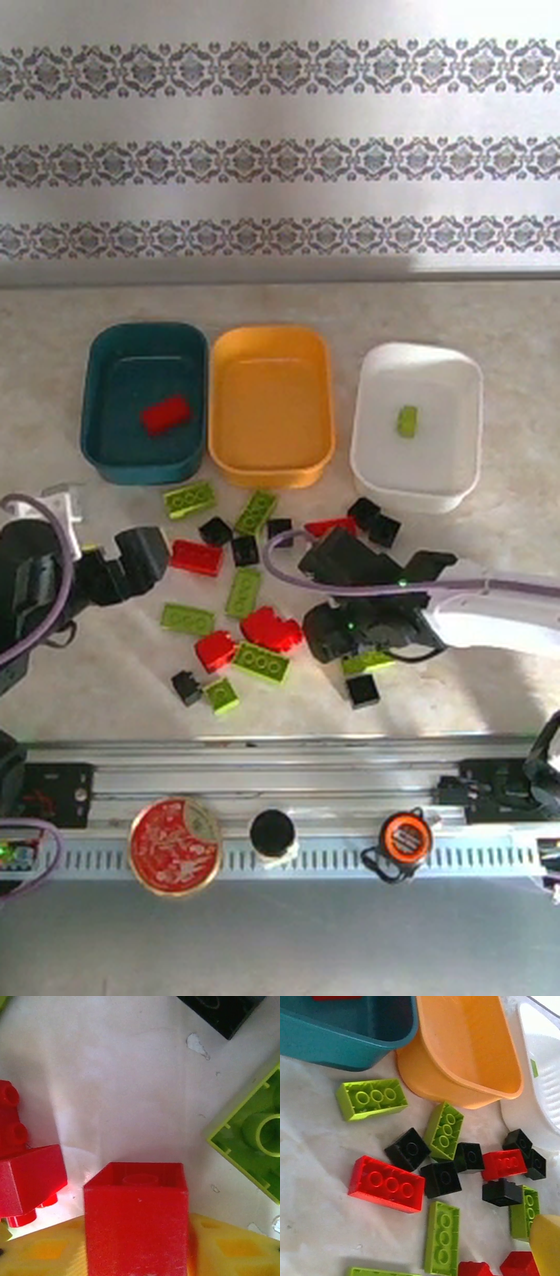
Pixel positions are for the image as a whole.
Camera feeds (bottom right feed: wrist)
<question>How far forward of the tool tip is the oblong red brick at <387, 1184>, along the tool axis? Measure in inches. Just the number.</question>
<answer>4.4</answer>
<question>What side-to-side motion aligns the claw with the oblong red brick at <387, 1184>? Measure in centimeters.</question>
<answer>left 1.1</answer>
